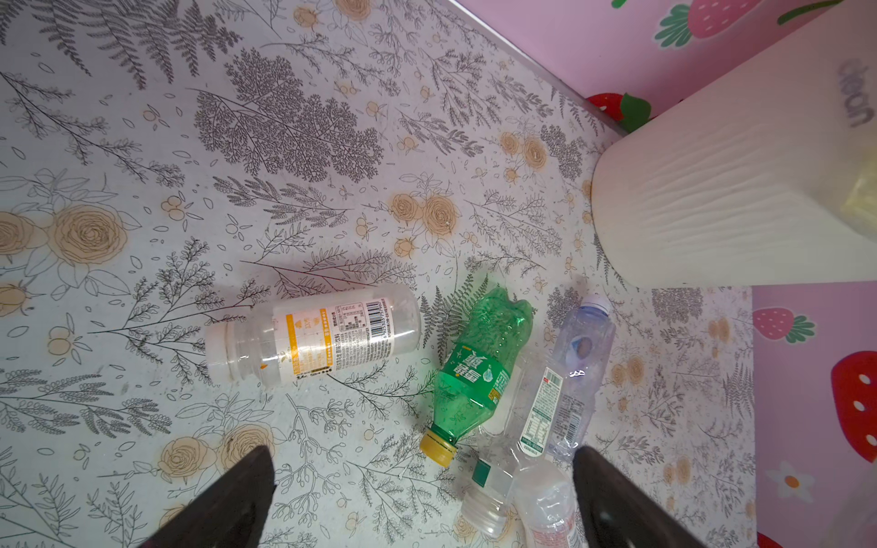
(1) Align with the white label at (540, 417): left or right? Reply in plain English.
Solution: It's right for the white label at (540, 417).
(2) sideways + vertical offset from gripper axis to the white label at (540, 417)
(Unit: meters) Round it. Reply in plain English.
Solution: Move the gripper 0.11 m right and 0.15 m down.
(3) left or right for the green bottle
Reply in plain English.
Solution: Right for the green bottle.
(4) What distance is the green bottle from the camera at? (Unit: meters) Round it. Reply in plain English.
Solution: Depth: 0.27 m.
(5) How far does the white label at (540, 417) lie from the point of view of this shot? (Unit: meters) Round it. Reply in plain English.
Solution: That's 0.29 m.
